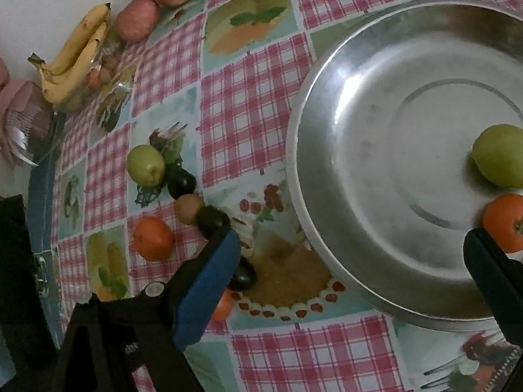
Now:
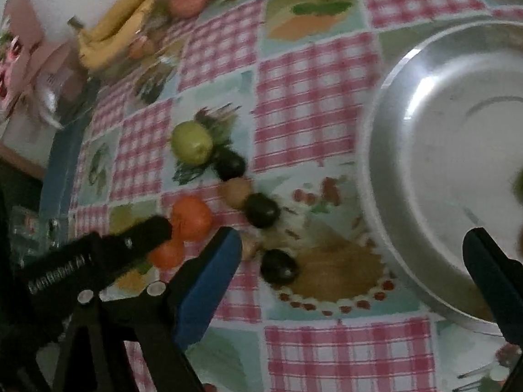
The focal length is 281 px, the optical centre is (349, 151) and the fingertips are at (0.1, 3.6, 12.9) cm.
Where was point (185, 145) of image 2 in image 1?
[139, 168]
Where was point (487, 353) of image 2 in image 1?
[452, 348]
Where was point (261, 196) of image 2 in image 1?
[211, 209]
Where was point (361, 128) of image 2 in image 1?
[289, 133]
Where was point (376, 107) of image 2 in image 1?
[302, 109]
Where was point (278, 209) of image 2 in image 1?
[228, 220]
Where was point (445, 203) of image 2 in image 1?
[388, 199]
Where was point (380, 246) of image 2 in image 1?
[315, 250]
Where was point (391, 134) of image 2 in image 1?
[322, 135]
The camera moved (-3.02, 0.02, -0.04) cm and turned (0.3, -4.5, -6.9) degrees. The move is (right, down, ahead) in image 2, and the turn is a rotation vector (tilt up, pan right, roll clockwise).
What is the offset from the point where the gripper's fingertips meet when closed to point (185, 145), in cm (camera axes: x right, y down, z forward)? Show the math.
In image 1: (139, 168)
Lens distortion: too large to triangulate
Estimated depth ≈ 21.7 cm
Right of the camera ≈ -14.4 cm
Down from the camera ≈ -0.6 cm
Offset = (right, down, depth) - fingertips = (-14.4, -0.6, 21.7) - (0.1, 3.6, 12.9) = (-14.5, -4.2, 8.8) cm
Between the fingers? no
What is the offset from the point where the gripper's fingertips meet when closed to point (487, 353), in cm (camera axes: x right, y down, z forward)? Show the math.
In image 1: (452, 348)
Lens distortion: too large to triangulate
Estimated depth ≈ 13.2 cm
Right of the camera ≈ 9.0 cm
Down from the camera ≈ 13.2 cm
Offset = (right, down, depth) - fingertips = (9.0, 13.2, 13.2) - (0.1, 3.6, 12.9) = (8.9, 9.6, 0.3) cm
Between the fingers? no
